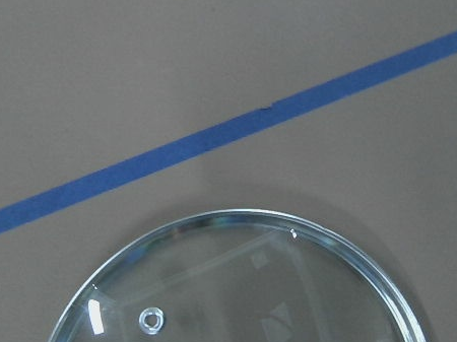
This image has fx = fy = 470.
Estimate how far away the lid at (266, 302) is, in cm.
21.4
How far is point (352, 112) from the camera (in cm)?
22.6
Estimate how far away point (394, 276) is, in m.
0.22
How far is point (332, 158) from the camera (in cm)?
22.4
